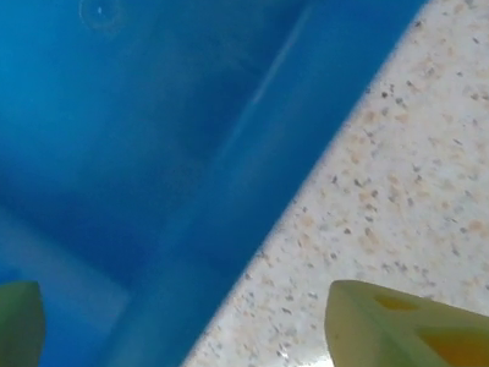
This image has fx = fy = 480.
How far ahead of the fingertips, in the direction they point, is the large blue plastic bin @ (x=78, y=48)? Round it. 10 cm.
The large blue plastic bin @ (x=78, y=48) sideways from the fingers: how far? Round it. Left 4 cm.
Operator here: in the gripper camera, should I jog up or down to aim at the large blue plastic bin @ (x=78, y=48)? Up.
